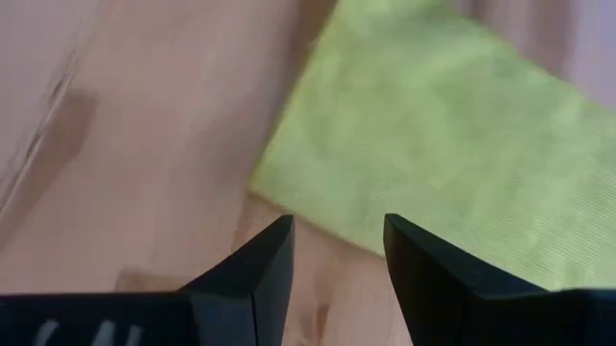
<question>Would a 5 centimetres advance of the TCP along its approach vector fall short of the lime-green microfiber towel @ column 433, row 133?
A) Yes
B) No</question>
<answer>A</answer>
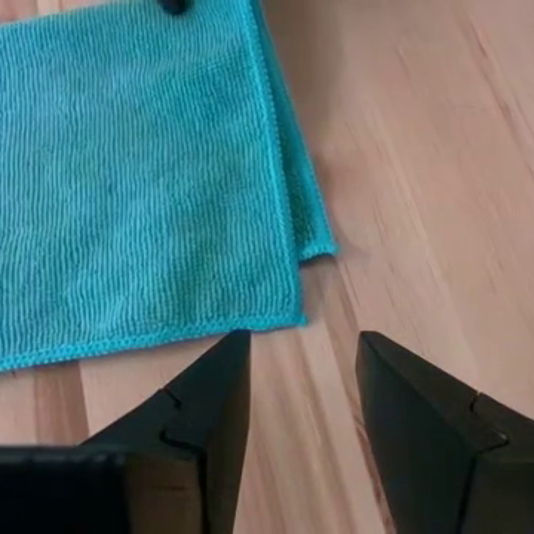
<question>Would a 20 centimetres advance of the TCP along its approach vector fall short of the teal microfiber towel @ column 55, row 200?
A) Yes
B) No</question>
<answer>B</answer>
